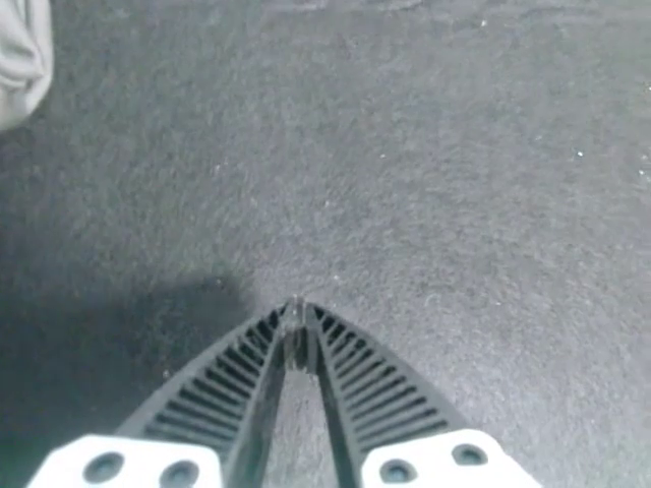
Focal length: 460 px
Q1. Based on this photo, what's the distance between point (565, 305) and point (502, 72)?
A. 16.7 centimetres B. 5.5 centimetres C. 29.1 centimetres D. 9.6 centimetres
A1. D.

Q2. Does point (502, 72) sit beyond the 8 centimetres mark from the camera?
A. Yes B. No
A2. A.

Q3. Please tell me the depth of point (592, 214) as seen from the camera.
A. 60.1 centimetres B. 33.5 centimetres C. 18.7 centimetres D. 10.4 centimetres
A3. C.

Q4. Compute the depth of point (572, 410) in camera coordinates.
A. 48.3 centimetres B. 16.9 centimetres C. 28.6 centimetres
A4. B.

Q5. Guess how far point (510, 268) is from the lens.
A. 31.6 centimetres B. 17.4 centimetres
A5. B.

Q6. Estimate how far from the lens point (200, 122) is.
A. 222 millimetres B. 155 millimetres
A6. B.

